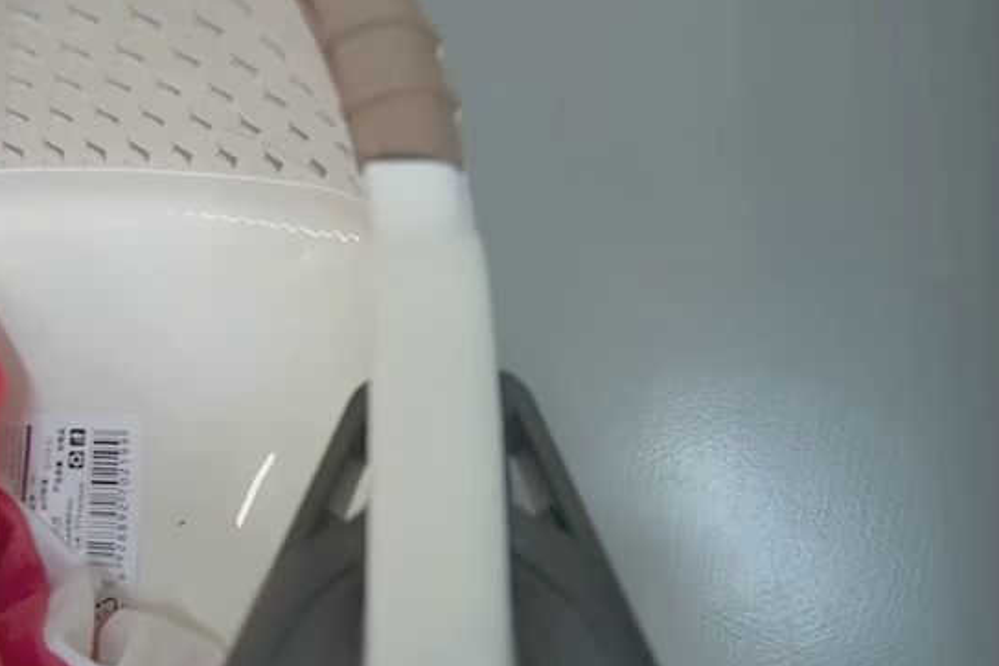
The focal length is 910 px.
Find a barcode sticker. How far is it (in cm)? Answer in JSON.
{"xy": [72, 455], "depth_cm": 22.5}
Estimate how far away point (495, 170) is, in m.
0.23
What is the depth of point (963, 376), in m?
0.20
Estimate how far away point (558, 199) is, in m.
0.22
